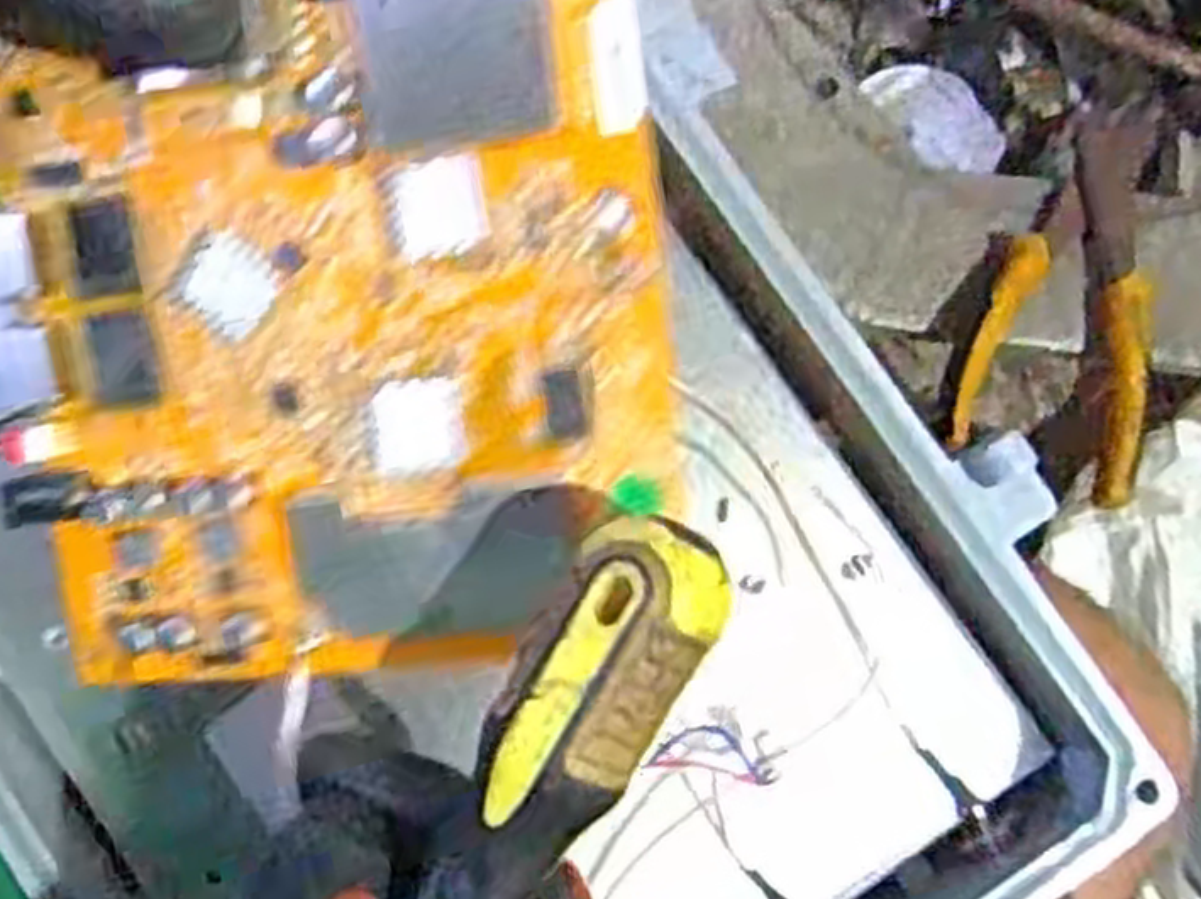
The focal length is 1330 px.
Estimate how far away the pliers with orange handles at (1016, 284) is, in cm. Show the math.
Opposite edges: (1088, 111), (1115, 508)
True size ~ 15.7 cm
Apparent size = sqrt((1115 - 1088)**2 + (508 - 111)**2) = 398 px
Depth = focal length * true size / apparent size = 1330 * 15.7 / 398 = 52.5 cm
